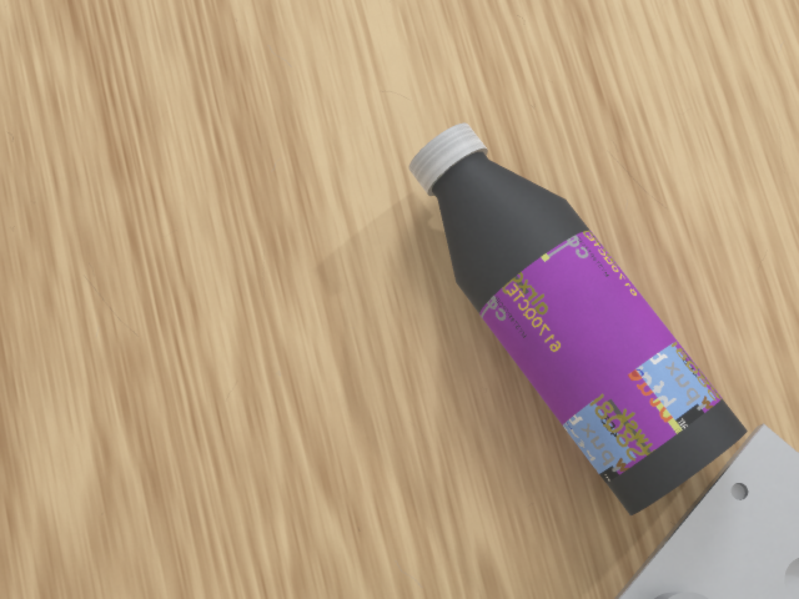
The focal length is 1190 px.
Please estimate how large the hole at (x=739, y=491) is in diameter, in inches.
0.3

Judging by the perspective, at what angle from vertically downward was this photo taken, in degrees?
14

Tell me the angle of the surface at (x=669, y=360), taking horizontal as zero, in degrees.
33

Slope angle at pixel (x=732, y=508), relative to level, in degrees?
0

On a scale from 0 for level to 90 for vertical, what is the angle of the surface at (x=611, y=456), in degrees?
59

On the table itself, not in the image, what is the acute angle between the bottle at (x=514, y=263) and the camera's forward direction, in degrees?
37

